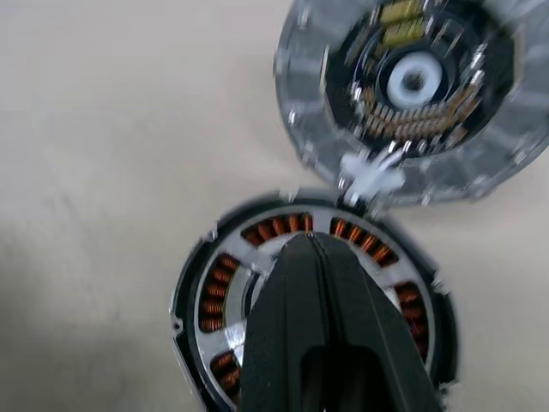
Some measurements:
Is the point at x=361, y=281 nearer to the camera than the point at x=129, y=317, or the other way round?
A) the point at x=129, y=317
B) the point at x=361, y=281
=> B)
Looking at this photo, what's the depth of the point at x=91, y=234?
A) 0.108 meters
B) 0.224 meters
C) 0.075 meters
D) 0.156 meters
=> D)
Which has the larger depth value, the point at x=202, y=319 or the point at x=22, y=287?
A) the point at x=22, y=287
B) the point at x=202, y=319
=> A)
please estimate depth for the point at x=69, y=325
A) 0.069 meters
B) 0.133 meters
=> B)
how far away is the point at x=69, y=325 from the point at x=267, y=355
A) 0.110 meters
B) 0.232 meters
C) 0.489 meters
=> A)
